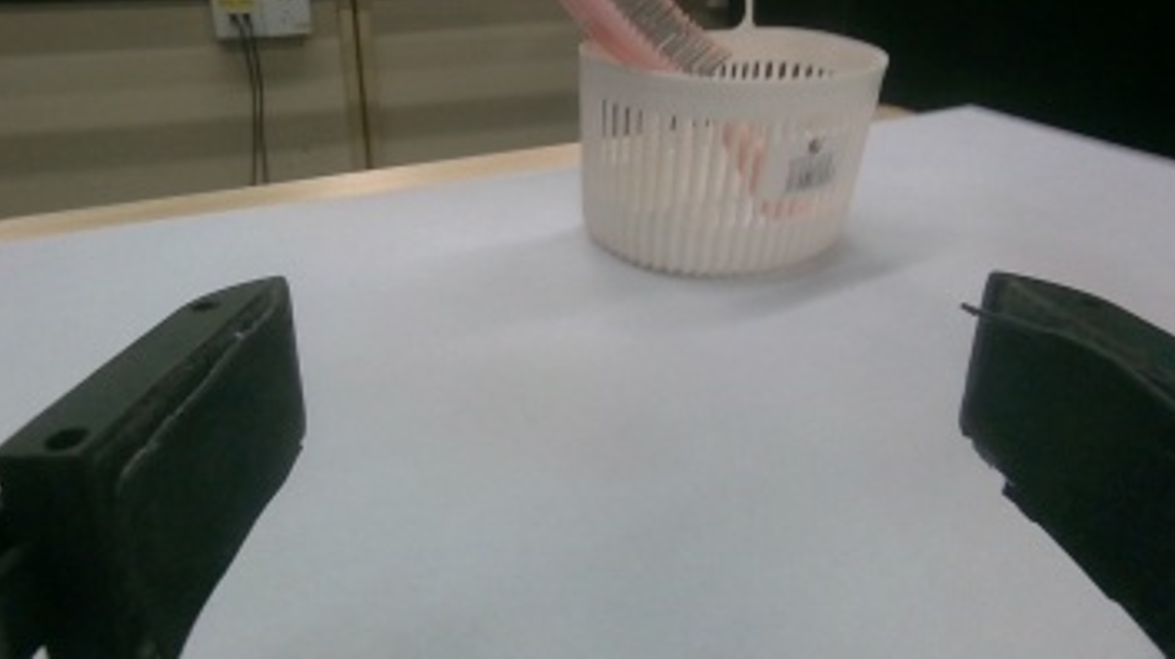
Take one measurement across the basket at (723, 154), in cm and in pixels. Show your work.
Actual size ≈ 14.2 cm
Opposite edges: (581, 72), (860, 148)
Size in the image = √((860 - 581)² + (148 - 72)²) = 289 px
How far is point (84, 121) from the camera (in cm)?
127.6
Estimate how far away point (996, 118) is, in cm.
63.6
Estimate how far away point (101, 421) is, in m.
0.061
